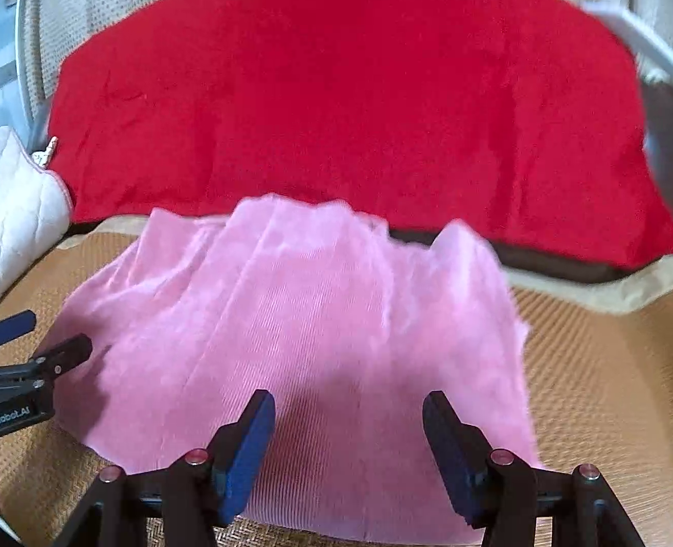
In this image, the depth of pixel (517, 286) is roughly 325 millimeters.
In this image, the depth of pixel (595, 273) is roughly 324 millimeters.
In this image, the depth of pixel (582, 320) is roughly 287 millimeters.
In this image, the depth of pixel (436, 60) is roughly 335 millimeters.
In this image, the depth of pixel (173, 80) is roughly 413 millimeters.
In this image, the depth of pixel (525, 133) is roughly 320 millimeters.
